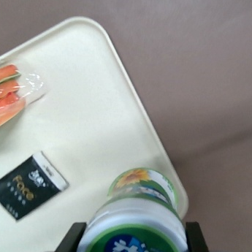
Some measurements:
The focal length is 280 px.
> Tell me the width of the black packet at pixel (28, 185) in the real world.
0.05 m
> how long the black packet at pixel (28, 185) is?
0.07 m
